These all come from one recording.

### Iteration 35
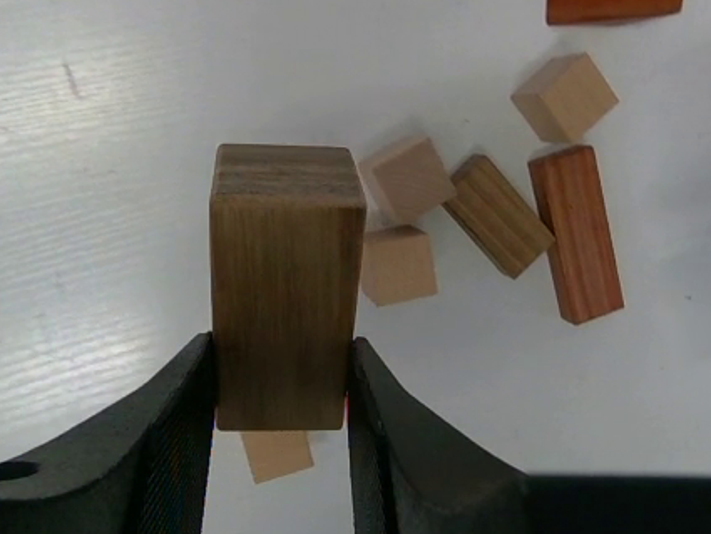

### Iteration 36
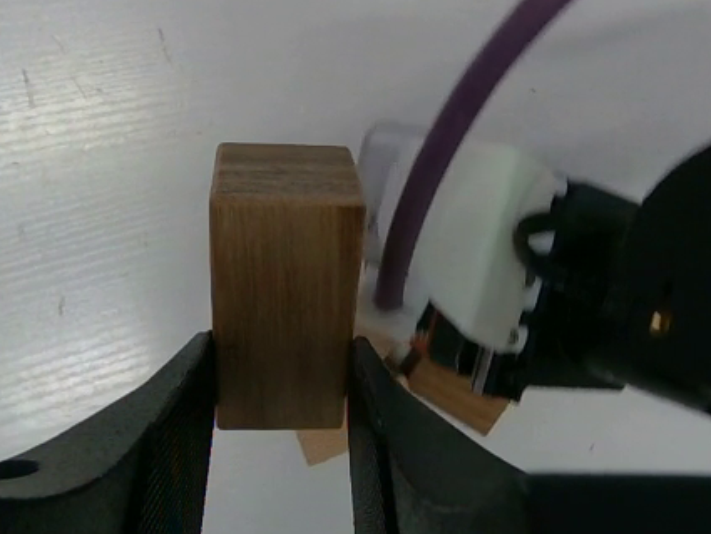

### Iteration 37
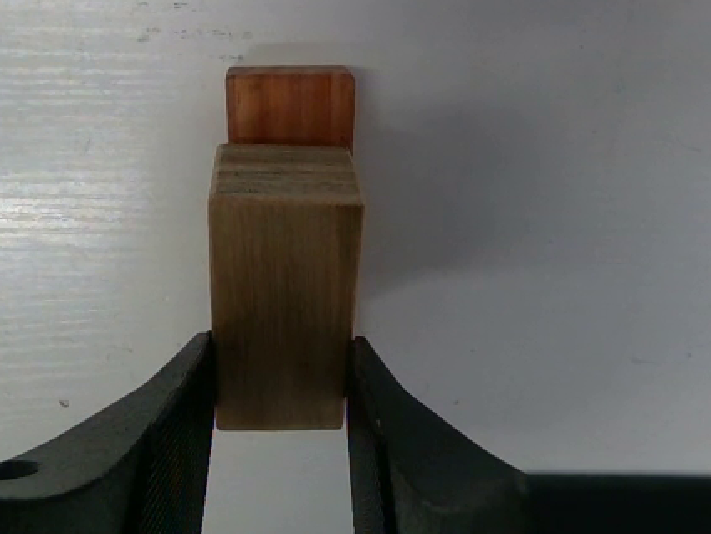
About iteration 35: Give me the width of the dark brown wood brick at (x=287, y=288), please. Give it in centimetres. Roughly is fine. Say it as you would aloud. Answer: three centimetres
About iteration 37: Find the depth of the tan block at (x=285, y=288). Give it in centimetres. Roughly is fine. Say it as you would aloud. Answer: fourteen centimetres
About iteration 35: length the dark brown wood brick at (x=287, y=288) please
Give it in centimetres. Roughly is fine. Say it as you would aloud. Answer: six centimetres
